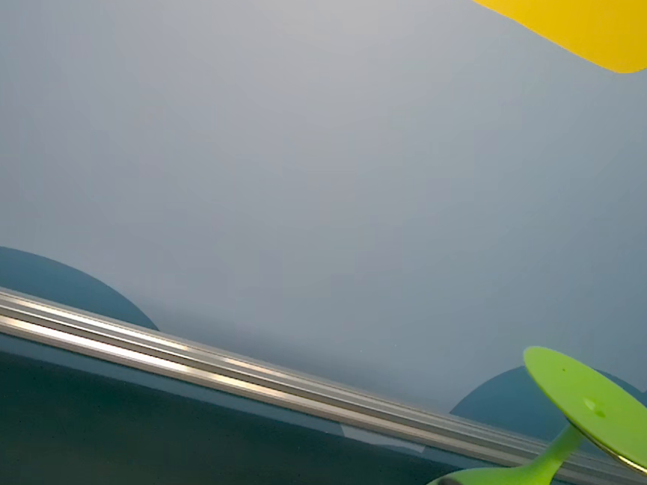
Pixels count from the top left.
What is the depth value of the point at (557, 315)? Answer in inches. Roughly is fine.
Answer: About 27 inches.
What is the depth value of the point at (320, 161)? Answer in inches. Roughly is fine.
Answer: About 20 inches.
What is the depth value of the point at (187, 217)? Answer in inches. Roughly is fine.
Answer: About 19 inches.
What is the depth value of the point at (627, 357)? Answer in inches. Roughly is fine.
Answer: About 30 inches.
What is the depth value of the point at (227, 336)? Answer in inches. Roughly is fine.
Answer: About 23 inches.
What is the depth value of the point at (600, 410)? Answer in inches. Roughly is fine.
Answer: About 11 inches.
